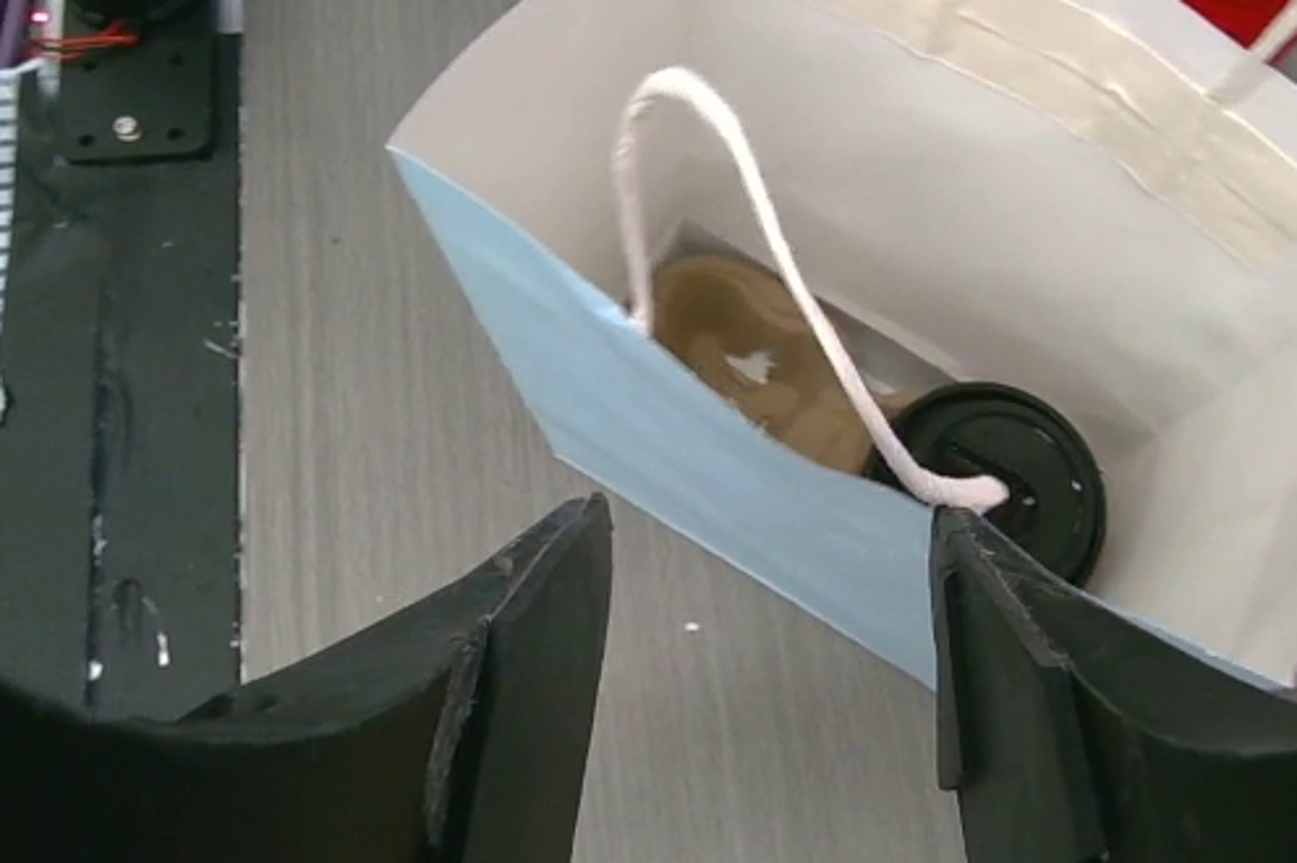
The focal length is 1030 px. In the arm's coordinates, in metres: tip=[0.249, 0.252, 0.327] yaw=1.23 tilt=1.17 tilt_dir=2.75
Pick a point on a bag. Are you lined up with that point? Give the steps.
Bag: at (1039, 179)
Going straight down, the gripper lands at: (698, 657)
Error right in the picture ≈ 0.093 m
Error up in the picture ≈ 0.130 m
Picture right, in the arm's axes = (cos(yaw), sin(yaw)) = (cos(1.23), sin(1.23)) = (0.334, 0.942)
Picture up, in the arm's axes = (-sin(yaw), cos(yaw)) = (-0.942, 0.334)
Move = error right × picture right + error up × picture up = 0.093 × (0.334, 0.942) + 0.130 × (-0.942, 0.334) = (-0.091, 0.131) m
Target = tip + move = (0.249, 0.252) + (-0.091, 0.131) = (0.158, 0.383) m
Length of the move = √((-0.091)² + 0.131²) = 0.160 m
Lined up (within 0.02 m)? 0.160 ≥ 0.02, so no
